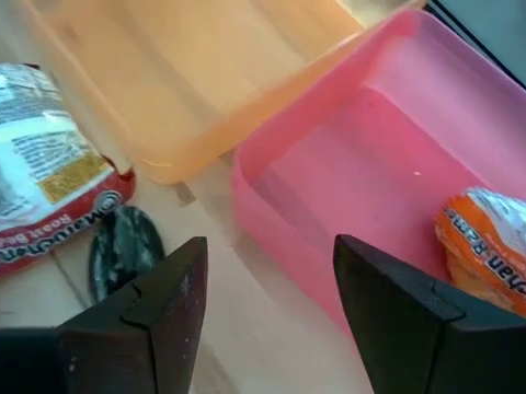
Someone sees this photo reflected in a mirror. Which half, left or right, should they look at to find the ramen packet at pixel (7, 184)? Right
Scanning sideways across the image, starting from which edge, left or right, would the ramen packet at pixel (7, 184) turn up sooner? Left
